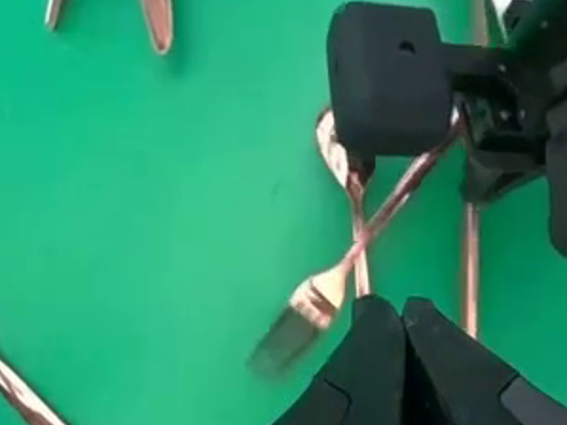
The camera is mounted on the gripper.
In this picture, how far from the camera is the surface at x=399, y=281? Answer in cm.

32.2 centimeters or so.

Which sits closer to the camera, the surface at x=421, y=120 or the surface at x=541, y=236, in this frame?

It's the surface at x=421, y=120.

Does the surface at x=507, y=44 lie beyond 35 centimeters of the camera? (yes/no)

No

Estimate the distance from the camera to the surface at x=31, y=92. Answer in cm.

Its depth is about 35.5 centimeters.

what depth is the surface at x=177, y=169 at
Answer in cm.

34.2 centimeters.

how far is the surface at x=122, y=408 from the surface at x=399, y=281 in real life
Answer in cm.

Somewhere around 15.9 centimeters.

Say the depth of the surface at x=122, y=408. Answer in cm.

32.5 centimeters from the camera.

